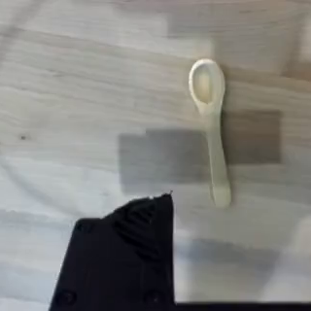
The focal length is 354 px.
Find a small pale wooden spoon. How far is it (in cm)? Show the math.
Pixel: (208, 126)
Opposite edges: (204, 58), (218, 206)
Apparent size = sqrt((218 - 204)^2 + (206 - 58)^2) = 149 px
Physical size: about 11.1 cm
Depth = focal length * physical size / apparent size = 354 * 11.1 / 149 = 26.4 cm
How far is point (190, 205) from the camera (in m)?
0.281
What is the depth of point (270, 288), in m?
0.310
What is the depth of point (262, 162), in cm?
26.7
